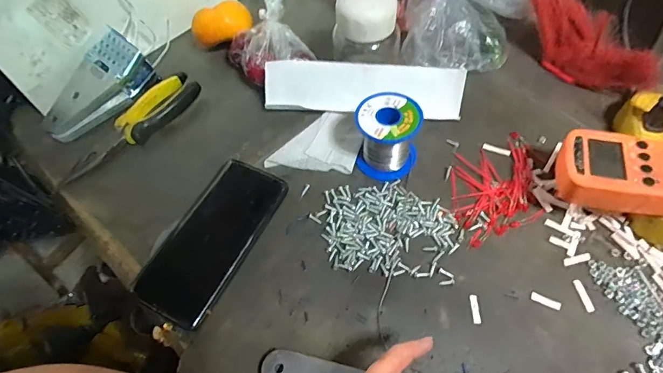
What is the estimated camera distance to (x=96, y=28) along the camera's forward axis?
46.4 cm

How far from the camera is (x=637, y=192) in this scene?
13.19 inches

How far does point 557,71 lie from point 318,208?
343 mm

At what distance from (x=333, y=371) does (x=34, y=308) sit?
1138 mm

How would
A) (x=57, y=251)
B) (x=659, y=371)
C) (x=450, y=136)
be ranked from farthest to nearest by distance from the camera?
(x=57, y=251)
(x=450, y=136)
(x=659, y=371)

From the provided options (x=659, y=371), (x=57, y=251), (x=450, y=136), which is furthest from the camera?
(x=57, y=251)

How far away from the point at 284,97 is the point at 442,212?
21.4 cm

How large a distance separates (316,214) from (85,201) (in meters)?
0.24

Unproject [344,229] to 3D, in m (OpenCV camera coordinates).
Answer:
(0.012, 0.042, 0.392)

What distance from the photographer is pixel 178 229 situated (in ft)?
1.31

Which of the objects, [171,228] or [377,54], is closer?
[171,228]

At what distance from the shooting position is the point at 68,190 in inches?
17.04

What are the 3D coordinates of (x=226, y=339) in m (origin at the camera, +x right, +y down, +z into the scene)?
(-0.091, 0.132, 0.349)

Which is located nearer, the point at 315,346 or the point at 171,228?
the point at 315,346

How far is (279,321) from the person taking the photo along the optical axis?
357mm

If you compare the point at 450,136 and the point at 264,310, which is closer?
the point at 264,310

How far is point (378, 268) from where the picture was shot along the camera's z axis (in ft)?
1.23

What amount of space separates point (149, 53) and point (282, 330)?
38.2 centimetres

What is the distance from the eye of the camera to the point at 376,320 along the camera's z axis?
350 millimetres

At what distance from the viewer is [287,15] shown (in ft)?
2.01

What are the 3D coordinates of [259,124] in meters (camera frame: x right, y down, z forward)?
(-0.085, -0.073, 0.476)

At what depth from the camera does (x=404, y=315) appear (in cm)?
35.3

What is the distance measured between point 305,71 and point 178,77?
15.3 cm
